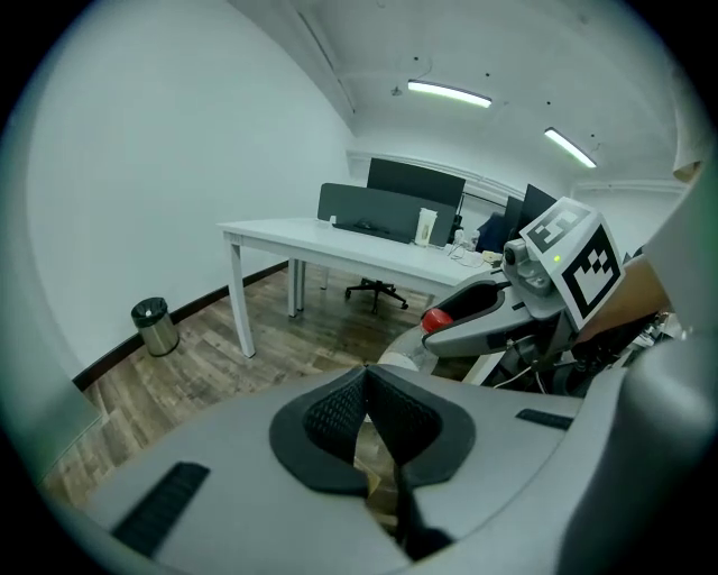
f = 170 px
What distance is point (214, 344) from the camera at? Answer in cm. approx. 87.2 cm
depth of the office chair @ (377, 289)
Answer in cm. approx. 177.2 cm
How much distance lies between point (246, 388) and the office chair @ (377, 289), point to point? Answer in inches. approx. 55.3 in
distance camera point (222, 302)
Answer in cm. approx. 126.0 cm
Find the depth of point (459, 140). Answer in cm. approx. 249.6 cm
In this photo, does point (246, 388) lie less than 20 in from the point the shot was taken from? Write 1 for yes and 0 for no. 0
